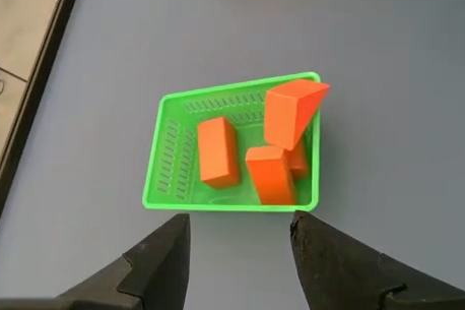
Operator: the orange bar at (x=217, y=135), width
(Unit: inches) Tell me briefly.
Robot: It measures about 1.4 inches.
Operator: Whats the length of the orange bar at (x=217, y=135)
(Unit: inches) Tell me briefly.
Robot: I'd guess 2.6 inches.
